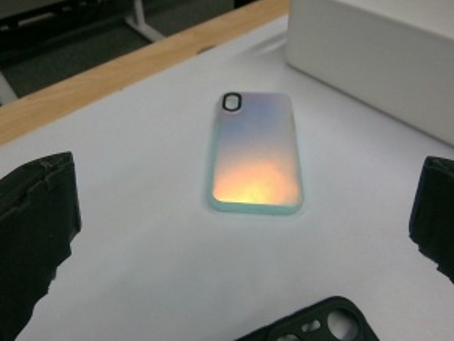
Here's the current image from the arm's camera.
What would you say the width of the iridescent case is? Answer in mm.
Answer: 77 millimetres
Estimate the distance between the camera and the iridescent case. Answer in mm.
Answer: 298 millimetres
